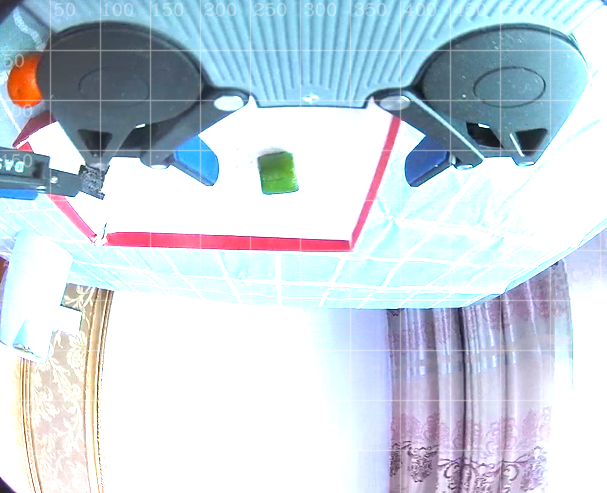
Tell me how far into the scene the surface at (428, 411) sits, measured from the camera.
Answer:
~97.1 cm.
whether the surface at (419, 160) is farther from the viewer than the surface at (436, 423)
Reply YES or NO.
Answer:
NO.
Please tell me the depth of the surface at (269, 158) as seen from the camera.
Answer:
~20.4 cm.
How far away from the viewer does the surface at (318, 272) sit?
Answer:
~44.2 cm.
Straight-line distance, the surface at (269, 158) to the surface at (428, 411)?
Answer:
~118.3 cm.
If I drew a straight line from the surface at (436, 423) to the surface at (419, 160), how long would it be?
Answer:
~119.6 cm.
